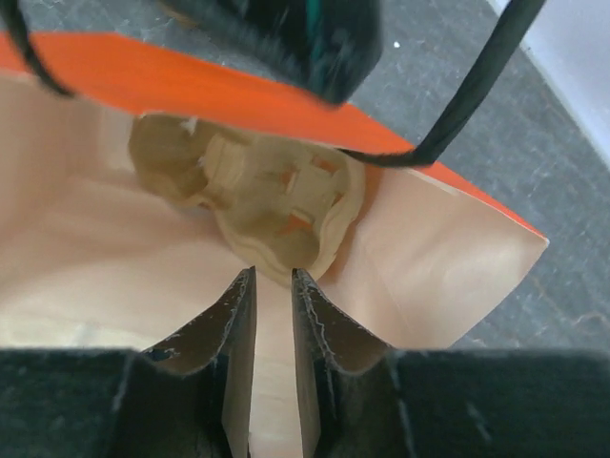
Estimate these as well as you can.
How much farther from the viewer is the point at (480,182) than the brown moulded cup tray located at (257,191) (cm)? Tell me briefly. About 15.7 cm.
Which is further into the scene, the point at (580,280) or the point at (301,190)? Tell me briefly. The point at (580,280), by depth.
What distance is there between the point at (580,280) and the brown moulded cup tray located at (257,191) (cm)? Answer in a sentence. It comes to 38.7 cm.
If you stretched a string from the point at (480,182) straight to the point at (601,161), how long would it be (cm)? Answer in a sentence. That's roughly 17.5 cm.
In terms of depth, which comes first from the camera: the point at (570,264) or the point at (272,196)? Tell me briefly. Closer: the point at (272,196)
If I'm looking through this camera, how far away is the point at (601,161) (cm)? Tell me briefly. Somewhere near 51.6 cm.
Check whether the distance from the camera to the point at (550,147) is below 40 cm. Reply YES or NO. NO
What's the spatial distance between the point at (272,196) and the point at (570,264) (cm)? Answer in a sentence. The distance is about 36.6 cm.
